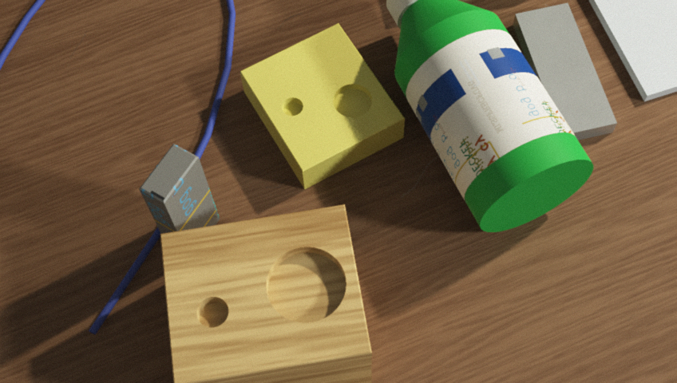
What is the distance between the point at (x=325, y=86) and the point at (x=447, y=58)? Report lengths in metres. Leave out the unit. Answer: 0.068
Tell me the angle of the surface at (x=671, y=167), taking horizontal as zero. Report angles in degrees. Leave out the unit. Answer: 0
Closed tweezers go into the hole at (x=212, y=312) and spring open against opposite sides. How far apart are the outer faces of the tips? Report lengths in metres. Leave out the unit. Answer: 0.013
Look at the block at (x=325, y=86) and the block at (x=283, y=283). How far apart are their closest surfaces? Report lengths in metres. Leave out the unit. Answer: 0.035
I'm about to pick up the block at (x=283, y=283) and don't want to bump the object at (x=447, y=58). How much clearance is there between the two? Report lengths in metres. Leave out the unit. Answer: 0.055
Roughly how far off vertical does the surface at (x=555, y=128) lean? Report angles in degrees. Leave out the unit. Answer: 59
